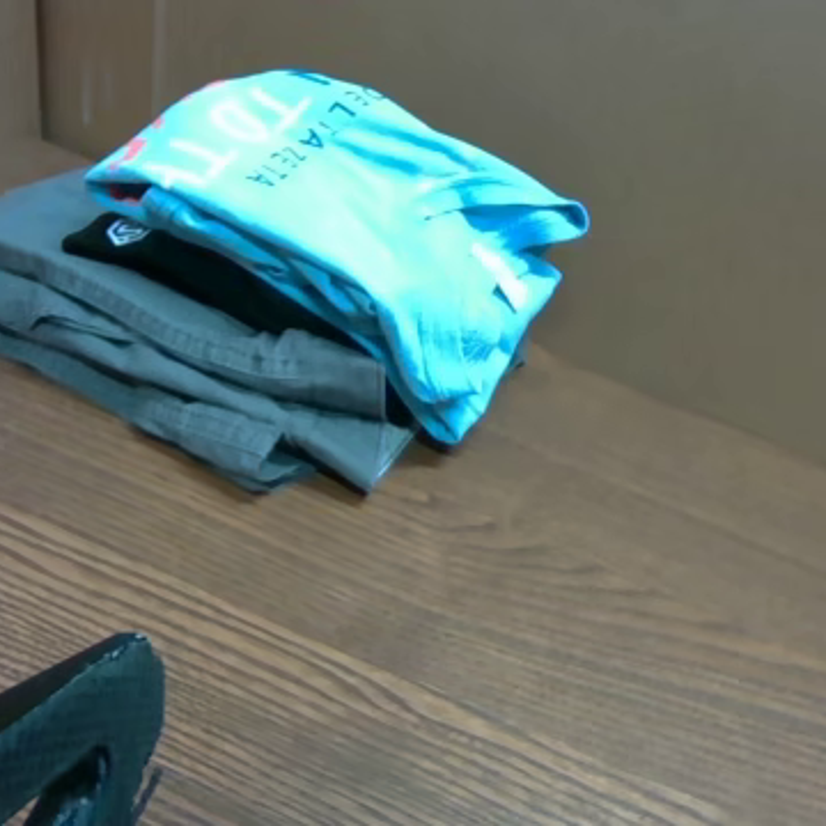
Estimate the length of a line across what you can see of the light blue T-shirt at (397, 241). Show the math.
True size ~ 22.7 cm
Opposite edges: (190, 96), (524, 331)
Size in the image = sqrt((524 - 190)**2 + (331 - 96)**2) = 408 px
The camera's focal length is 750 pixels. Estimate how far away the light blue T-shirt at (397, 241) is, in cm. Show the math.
Depth = focal length * true size / size in the image = 750 * 22.7 / 408 = 41.7 cm
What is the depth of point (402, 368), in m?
0.376
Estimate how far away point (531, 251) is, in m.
0.510
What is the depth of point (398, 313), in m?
0.365
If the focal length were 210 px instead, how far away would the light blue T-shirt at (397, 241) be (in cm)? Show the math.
Depth = focal length * true size / size in the image = 210 * 22.7 / 408 = 11.7 cm
